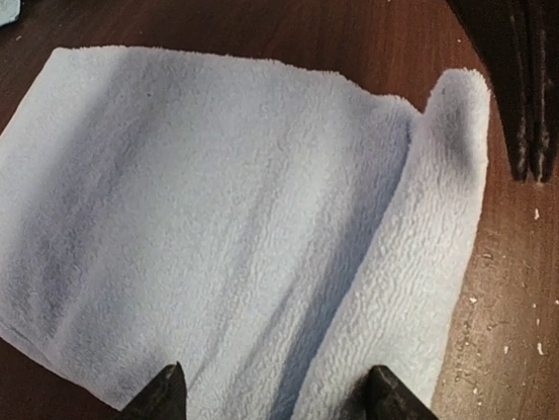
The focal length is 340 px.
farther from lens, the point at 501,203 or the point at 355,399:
the point at 501,203
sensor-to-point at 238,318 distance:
4.7 inches
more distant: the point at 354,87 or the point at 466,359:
the point at 354,87
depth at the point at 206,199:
5.5 inches
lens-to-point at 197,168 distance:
5.7 inches
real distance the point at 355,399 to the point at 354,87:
5.2 inches
